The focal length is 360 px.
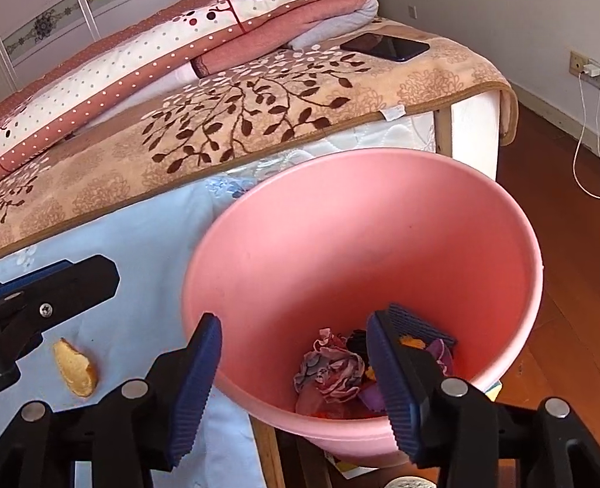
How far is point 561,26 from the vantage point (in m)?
0.84

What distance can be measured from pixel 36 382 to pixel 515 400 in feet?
2.36

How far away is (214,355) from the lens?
111mm

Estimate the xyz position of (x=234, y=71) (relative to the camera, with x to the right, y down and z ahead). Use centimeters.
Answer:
(-12.4, -32.5, 61.7)

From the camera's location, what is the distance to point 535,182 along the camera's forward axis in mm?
916

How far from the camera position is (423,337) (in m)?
0.36

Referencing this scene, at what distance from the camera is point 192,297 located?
0.710ft

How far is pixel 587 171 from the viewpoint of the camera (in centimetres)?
88.0

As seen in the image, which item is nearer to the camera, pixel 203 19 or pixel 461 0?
pixel 203 19

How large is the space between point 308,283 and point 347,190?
0.324 feet

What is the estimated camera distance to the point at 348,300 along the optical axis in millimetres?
384

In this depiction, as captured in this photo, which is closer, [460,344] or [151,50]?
[460,344]

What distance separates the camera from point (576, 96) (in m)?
0.93

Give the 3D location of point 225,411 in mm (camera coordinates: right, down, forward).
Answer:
(-43, 97, 190)

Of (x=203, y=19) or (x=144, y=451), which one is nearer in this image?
(x=144, y=451)

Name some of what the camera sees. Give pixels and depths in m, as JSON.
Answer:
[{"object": "pink bin", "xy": [361, 253], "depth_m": 0.349}, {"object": "orange peel", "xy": [75, 366], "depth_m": 0.224}, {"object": "dark phone", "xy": [385, 45], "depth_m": 0.508}, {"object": "leaf-patterned blanket", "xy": [241, 113], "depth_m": 0.471}, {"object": "folded quilt", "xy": [159, 49], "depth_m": 0.553}, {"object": "pale blue tablecloth", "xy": [159, 253], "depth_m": 0.309}]

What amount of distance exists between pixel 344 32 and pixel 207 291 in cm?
62.8

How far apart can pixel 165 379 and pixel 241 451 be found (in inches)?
4.77
